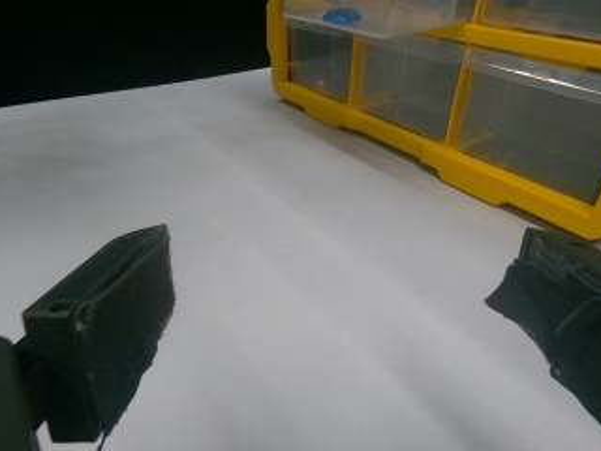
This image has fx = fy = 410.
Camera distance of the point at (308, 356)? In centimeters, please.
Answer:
That's 19.7 centimeters.
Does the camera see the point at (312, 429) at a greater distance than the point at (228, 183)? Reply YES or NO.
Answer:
NO
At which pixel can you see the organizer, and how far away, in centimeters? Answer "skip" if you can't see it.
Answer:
(513, 177), 30.1 centimeters
